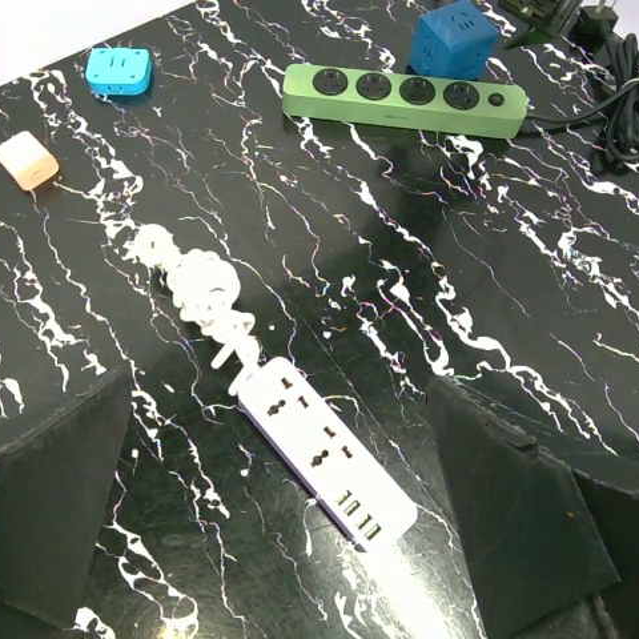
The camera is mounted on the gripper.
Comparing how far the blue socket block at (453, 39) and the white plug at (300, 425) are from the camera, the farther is the blue socket block.
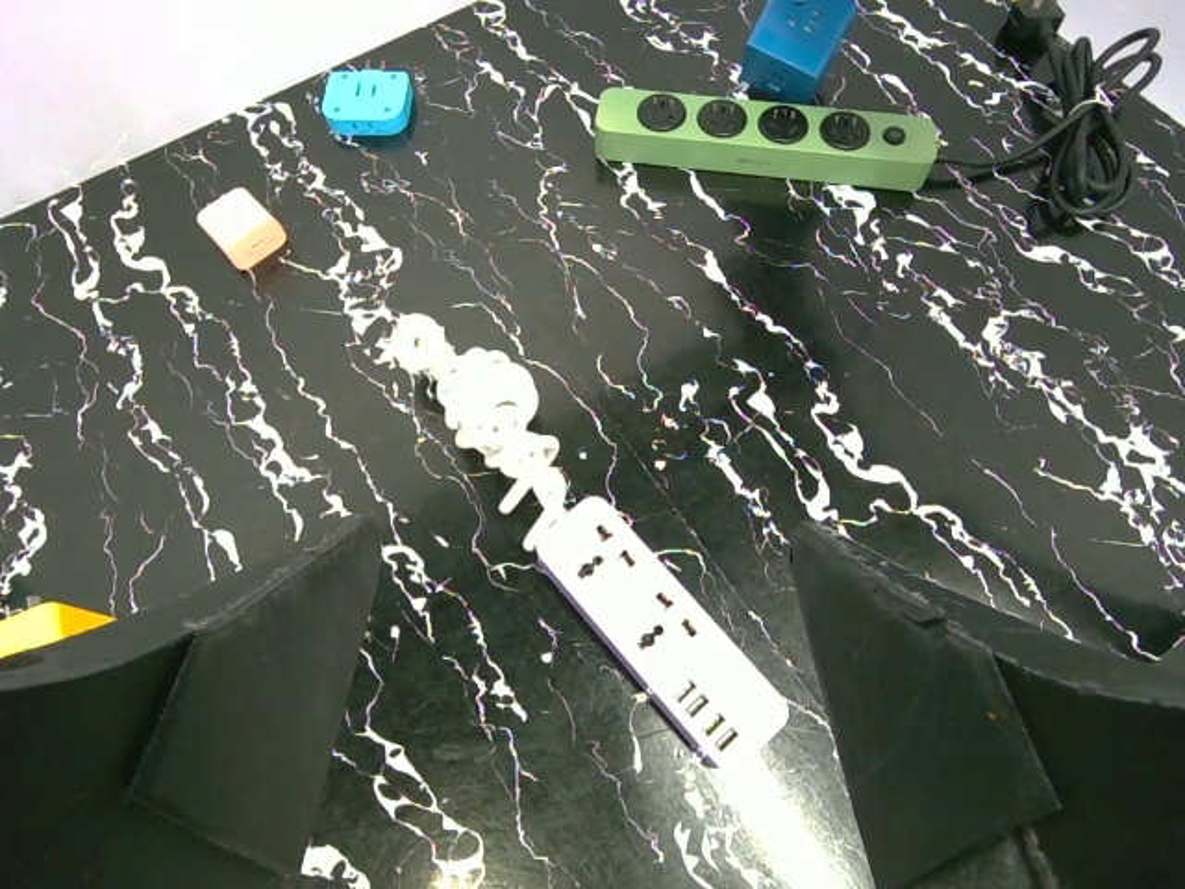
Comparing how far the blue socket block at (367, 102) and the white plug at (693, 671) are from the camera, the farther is the blue socket block.
